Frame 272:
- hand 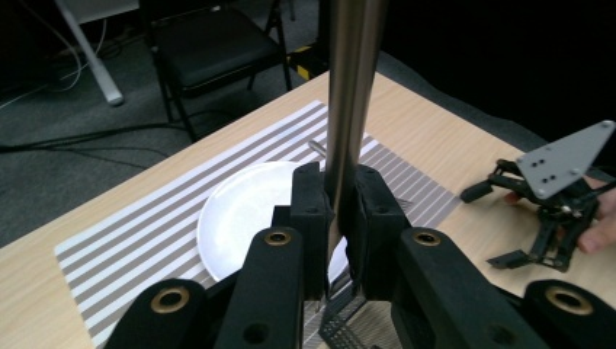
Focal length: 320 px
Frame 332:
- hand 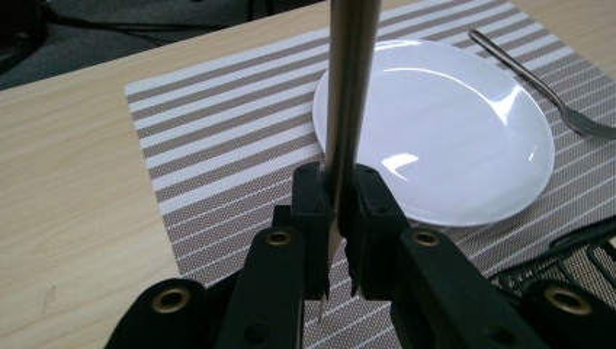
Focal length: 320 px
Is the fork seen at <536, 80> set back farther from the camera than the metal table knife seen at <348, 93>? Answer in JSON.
{"answer": true}
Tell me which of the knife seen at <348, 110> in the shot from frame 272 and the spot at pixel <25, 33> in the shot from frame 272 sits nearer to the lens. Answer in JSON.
{"answer": "knife seen at <348, 110> in the shot from frame 272"}
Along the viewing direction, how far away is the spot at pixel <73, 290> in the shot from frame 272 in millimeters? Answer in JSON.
{"answer_mm": 361}
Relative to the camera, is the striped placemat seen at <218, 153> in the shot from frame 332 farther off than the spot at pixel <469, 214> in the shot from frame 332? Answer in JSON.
{"answer": true}
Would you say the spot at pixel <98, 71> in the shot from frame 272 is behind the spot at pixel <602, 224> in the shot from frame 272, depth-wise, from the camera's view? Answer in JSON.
{"answer": true}
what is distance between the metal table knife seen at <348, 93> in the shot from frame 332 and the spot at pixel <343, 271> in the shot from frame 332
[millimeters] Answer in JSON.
{"answer_mm": 174}
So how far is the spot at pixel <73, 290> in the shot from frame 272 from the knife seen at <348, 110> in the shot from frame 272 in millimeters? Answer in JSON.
{"answer_mm": 431}
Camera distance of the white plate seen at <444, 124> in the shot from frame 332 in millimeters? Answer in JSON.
{"answer_mm": 281}
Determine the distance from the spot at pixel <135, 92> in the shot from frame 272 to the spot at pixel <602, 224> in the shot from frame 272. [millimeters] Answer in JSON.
{"answer_mm": 1863}
